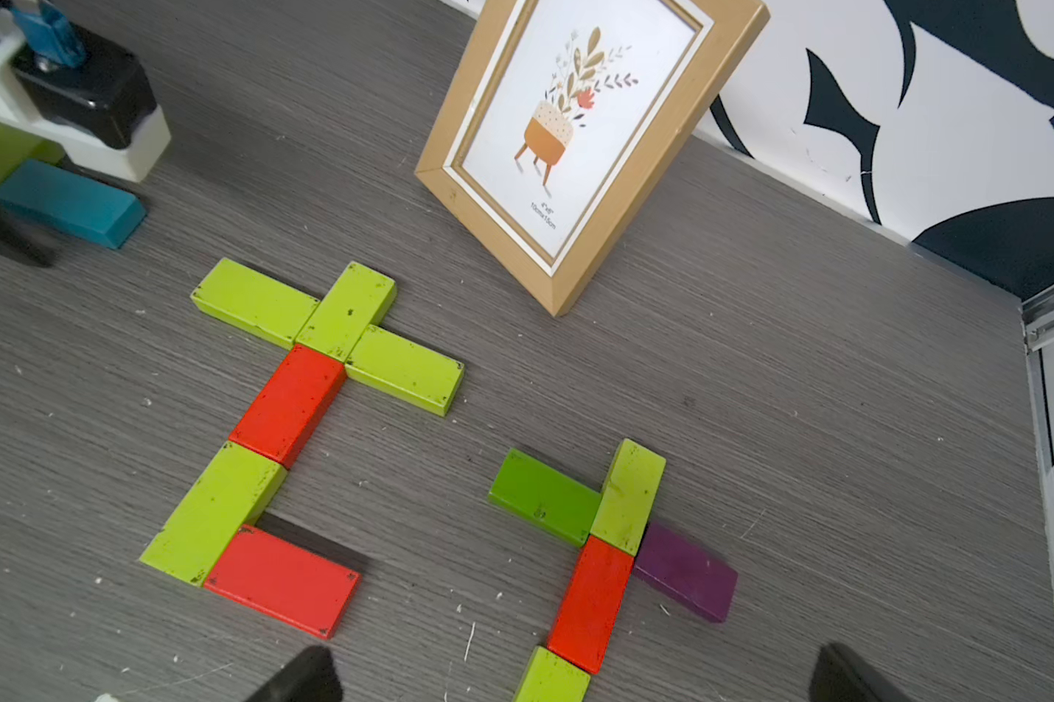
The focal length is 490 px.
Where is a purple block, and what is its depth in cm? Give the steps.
Location: (676, 564)
Edge pixels: (640, 545), (731, 600)
Apparent size = sqrt((731 - 640)^2 + (600 - 545)^2) = 106 px
Actual size ≈ 5.9 cm
Distance from the camera = focal length * actual size / apparent size = 490 * 5.9 / 106 = 27.3 cm
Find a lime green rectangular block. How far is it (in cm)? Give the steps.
Location: (244, 297)
Edge pixels: (203, 280), (304, 325)
Apparent size = sqrt((304 - 203)^2 + (325 - 280)^2) = 111 px
Actual size ≈ 6.0 cm
Distance from the camera = focal length * actual size / apparent size = 490 * 6.0 / 111 = 26.5 cm
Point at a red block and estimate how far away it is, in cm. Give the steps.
Location: (268, 574)
Edge pixels: (223, 554), (345, 608)
Apparent size = sqrt((345 - 223)^2 + (608 - 554)^2) = 133 px
Actual size ≈ 6.1 cm
Distance from the camera = focal length * actual size / apparent size = 490 * 6.1 / 133 = 22.5 cm
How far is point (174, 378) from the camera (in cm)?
27.4
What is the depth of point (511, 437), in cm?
30.0
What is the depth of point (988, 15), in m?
0.354
